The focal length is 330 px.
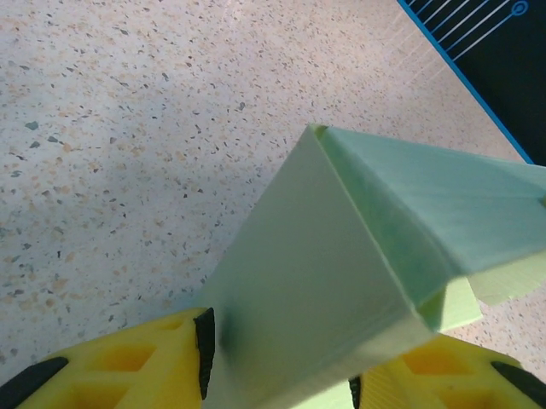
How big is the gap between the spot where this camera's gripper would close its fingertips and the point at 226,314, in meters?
0.02

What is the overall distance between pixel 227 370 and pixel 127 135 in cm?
11.3

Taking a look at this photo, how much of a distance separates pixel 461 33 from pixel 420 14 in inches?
2.75

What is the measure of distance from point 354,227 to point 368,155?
0.01m

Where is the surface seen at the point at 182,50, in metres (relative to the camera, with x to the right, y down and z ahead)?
(-0.054, -0.091, 0.195)

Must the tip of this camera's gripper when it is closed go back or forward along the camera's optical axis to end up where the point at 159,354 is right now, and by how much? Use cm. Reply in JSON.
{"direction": "back", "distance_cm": 2.8}

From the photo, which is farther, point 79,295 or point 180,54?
point 180,54

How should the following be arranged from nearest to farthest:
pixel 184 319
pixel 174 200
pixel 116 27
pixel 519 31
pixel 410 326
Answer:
1. pixel 410 326
2. pixel 184 319
3. pixel 174 200
4. pixel 116 27
5. pixel 519 31

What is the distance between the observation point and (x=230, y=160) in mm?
180

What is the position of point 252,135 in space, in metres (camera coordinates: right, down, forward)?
(-0.012, -0.040, 0.197)

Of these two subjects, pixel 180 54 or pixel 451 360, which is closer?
pixel 451 360

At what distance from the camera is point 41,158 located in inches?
5.08

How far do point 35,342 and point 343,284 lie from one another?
0.10 metres

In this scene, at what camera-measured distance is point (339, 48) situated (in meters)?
0.31

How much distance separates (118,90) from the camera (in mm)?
161

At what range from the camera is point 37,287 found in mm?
111

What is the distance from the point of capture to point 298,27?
281mm

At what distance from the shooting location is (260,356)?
8.1 cm

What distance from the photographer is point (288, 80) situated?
0.24m

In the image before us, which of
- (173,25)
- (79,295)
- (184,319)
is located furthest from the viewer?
(173,25)

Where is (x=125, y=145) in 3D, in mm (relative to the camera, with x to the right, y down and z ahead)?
(-67, -27, 150)

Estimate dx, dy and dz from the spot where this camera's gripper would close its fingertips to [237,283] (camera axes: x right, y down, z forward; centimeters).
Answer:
(-1.2, -1.1, 0.5)

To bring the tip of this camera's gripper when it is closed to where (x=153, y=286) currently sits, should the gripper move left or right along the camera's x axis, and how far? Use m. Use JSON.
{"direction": "left", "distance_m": 0.049}

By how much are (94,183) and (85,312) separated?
5.1 cm

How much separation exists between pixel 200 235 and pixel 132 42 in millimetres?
114

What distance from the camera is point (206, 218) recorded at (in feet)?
0.52

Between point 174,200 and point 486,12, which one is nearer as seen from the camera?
point 174,200
